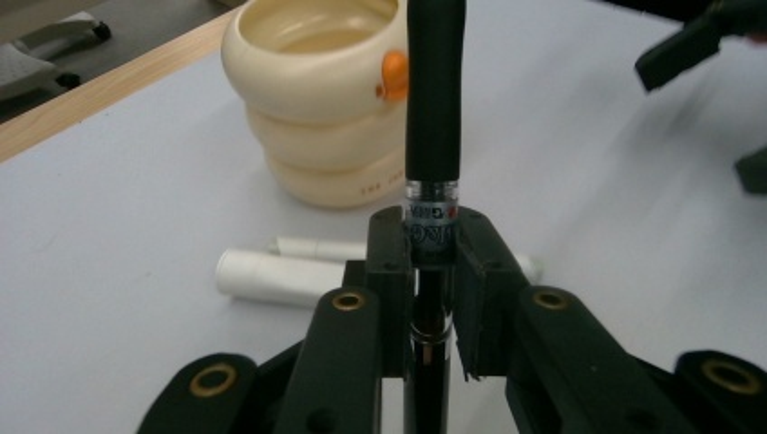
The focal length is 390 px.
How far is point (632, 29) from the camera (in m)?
0.337
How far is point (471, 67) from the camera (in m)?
0.322
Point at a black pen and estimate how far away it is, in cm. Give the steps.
Position in the image: (424, 382)
Opposite edges: (406, 215), (457, 217)
Size in pixels = sqrt((457 - 406)**2 + (217 - 215)**2) = 51 px
Actual size ~ 1.1 cm
Depth = focal length * actual size / size in pixels = 390 * 1.1 / 51 = 8.4 cm
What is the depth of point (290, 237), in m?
0.235
